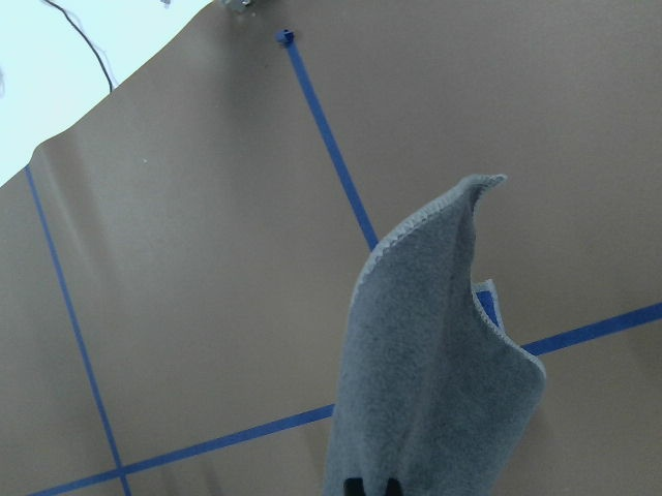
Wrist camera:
Operator: The point at (218,233) is less than 30 inches from camera, true?
Robot: yes
Operator: Say whether the point at (439,30) is located less than 10 inches from the camera that shot this.
Robot: no
Operator: Give the depth of the point at (426,415) relative to the camera.
Robot: about 7.4 inches
Operator: Estimate depth: the point at (23,344).
Robot: about 25.0 inches
